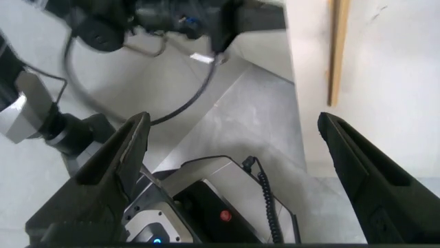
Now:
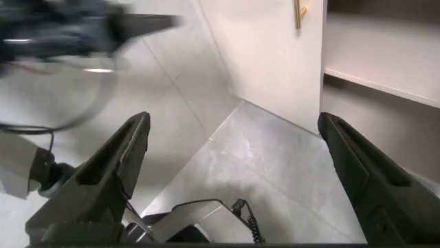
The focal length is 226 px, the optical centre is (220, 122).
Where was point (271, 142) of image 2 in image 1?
[279, 108]
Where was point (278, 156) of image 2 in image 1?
[286, 123]
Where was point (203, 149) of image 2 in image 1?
[208, 115]
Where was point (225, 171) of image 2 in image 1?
[229, 137]
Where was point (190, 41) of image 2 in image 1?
out of view
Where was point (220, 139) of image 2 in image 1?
[225, 105]
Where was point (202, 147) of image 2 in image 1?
[207, 113]
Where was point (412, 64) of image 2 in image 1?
out of view
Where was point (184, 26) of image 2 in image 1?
out of view
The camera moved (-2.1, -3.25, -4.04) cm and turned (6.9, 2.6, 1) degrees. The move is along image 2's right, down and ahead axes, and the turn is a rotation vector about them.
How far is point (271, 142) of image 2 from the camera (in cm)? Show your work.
In image 1: (279, 108)
Lens distortion: small
With the camera's turn undone = (279, 108) rotated by (-6.9, -2.6, -1) degrees = (268, 134)
Disparity in y = 134 - 142 = -8 px, too small to triangulate
Depth ~ 97.5 cm
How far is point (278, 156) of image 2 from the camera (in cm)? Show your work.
In image 1: (286, 123)
Lens distortion: small
With the camera's turn undone = (286, 123) rotated by (-6.9, -2.6, -1) degrees = (276, 149)
Disparity in y = 149 - 156 = -7 px, too small to triangulate
Depth ~ 93.2 cm
